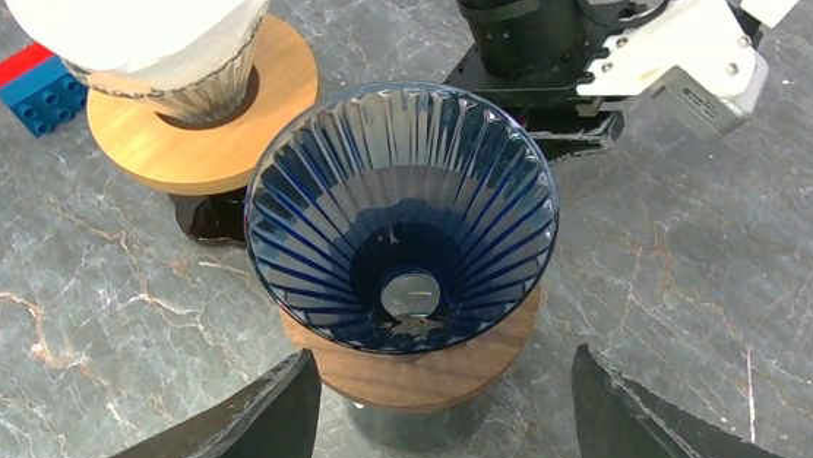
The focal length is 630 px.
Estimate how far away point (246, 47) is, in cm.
27.6
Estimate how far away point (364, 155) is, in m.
0.224
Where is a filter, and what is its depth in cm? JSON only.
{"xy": [401, 217], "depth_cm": 24.6}
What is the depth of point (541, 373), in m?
0.373
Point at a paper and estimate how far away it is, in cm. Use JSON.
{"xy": [116, 2], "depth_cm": 25.2}
